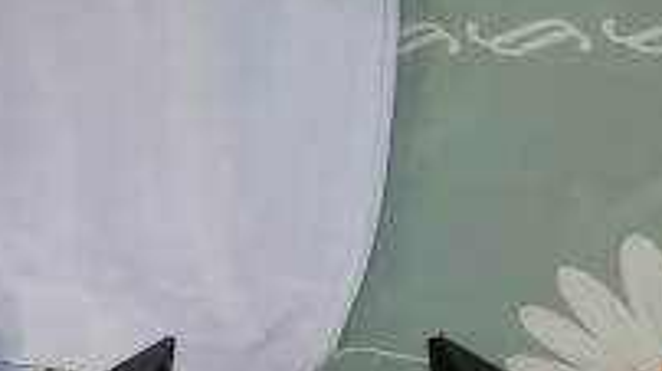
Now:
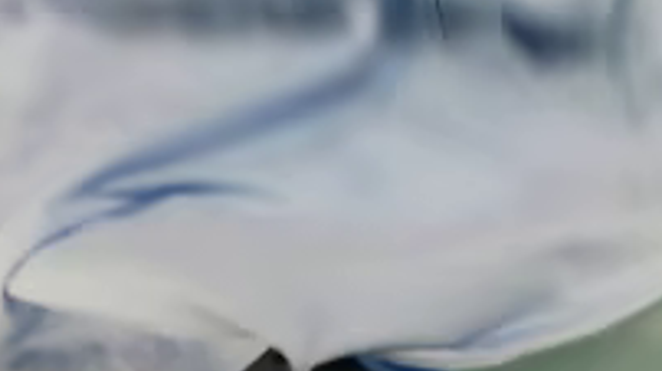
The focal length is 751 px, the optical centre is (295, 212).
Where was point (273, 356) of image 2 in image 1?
on the gripper
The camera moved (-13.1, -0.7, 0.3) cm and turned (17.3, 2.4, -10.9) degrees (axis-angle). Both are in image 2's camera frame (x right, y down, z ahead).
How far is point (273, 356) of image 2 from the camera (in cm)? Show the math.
Same point in image 1: it moves with the camera, so can't triangulate
Estimated depth ~ 18.2 cm
